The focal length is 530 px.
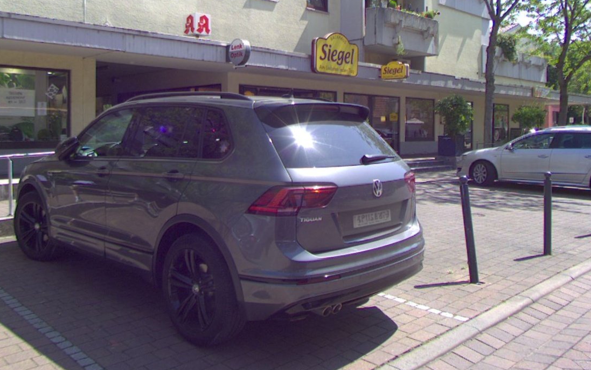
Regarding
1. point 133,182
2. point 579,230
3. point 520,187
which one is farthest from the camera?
point 520,187

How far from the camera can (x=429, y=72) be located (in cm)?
2406

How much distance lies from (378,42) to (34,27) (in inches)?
478

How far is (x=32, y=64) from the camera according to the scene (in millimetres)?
11557

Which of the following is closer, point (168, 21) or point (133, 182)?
point (133, 182)

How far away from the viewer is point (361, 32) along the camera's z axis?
62.3 feet

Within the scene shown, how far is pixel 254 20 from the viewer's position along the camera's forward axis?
16435 millimetres

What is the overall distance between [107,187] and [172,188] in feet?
2.78

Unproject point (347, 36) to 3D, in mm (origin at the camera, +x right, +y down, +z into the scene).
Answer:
(1881, -5190, 19389)

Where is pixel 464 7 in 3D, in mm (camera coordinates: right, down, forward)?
(8012, -8169, 25979)

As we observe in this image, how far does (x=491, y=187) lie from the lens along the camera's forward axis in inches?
517

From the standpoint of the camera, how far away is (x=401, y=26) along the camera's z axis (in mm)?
19213

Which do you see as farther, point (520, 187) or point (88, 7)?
point (520, 187)

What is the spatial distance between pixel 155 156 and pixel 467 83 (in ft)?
66.7

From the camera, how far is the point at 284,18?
17409 mm

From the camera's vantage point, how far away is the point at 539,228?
8107mm

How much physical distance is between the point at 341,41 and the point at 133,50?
7028mm

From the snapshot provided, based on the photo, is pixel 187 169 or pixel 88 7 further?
pixel 88 7

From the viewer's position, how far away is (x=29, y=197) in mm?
5252

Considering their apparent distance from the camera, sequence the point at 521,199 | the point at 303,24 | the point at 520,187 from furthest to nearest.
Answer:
the point at 303,24 → the point at 520,187 → the point at 521,199

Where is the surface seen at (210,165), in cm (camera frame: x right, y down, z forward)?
(-56, -12, 348)

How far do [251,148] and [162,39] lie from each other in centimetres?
924

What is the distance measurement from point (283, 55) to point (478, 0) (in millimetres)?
16434
